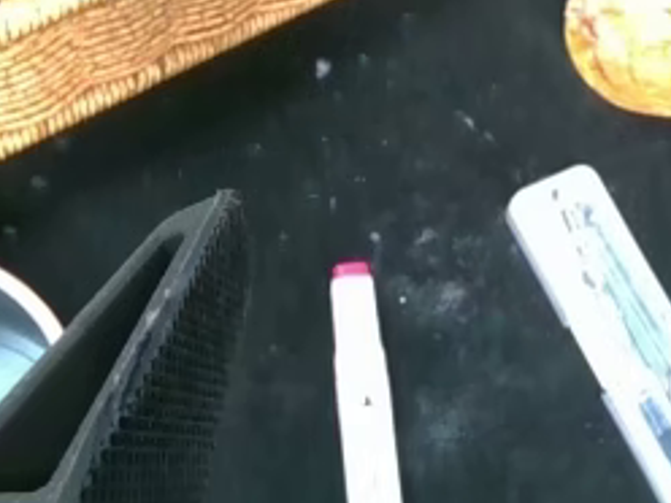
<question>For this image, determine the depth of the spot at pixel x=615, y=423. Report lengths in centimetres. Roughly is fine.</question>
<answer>about 29 centimetres</answer>
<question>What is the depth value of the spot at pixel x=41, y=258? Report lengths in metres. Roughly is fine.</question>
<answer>about 0.30 metres</answer>
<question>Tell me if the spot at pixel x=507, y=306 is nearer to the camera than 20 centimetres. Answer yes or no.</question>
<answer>no</answer>
